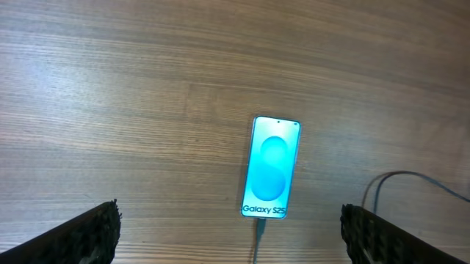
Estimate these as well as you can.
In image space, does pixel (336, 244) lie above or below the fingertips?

below

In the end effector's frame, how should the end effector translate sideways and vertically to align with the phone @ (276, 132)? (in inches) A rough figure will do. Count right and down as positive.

[2, 3]

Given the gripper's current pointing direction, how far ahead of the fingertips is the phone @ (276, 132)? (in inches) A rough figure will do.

9

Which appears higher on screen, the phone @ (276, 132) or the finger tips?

the phone @ (276, 132)

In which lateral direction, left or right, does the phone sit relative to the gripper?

right

